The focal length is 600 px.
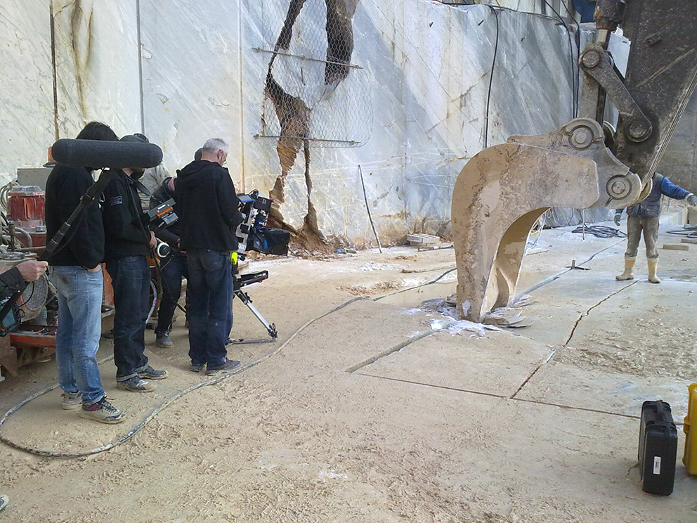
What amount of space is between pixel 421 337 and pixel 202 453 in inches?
90.5

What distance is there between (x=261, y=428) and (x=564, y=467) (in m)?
1.51

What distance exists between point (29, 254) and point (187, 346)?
1.36 m

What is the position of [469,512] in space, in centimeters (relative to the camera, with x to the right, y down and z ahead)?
(48, 99, 236)

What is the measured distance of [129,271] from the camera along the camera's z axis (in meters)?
3.55

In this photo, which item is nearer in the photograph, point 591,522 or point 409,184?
point 591,522

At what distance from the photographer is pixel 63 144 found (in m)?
2.80

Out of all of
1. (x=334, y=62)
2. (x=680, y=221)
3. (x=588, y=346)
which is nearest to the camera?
(x=588, y=346)

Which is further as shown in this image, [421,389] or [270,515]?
[421,389]

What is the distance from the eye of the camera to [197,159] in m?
4.31

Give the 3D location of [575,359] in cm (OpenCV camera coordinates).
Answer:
(161, 70, 424)

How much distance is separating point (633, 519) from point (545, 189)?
8.96 feet

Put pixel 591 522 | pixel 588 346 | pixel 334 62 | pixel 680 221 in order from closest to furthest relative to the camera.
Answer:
pixel 591 522
pixel 588 346
pixel 334 62
pixel 680 221

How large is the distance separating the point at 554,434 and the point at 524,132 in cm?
1044

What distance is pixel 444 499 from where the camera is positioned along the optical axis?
2.46 metres

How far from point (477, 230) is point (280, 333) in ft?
6.02

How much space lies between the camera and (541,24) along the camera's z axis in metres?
12.6

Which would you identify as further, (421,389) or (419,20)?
(419,20)

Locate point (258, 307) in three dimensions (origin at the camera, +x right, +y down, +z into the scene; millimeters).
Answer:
(-882, 449, 5832)

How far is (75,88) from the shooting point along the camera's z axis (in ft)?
19.4

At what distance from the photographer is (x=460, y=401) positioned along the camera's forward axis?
11.5 ft

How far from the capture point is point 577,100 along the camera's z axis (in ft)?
45.3

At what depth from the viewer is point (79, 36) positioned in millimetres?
5977
